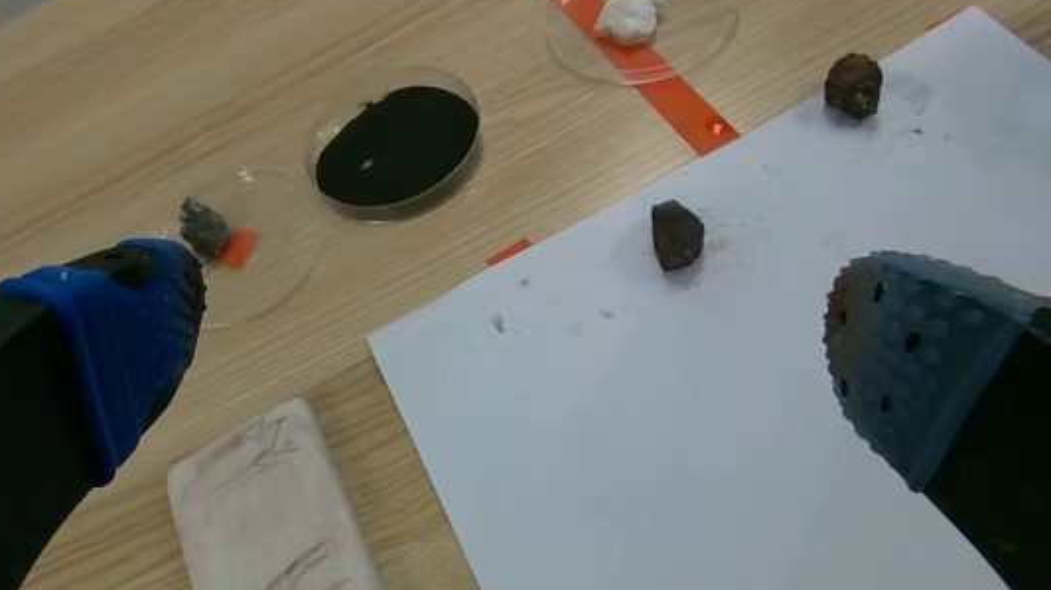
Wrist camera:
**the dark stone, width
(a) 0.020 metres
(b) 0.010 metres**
(a) 0.020 metres

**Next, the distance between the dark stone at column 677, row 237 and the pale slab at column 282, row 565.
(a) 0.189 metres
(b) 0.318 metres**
(a) 0.189 metres

